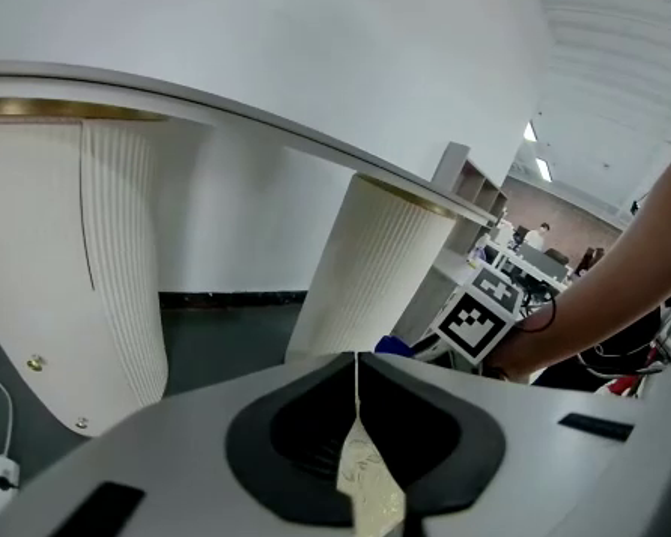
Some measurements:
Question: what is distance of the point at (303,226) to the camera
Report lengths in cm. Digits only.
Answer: 90.0

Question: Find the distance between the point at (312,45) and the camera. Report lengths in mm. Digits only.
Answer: 506

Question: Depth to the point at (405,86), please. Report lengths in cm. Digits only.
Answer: 70.8

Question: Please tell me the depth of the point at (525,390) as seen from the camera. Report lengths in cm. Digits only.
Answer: 6.3

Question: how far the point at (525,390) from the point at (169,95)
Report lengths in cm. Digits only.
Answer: 28.6

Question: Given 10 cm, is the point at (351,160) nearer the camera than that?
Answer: no

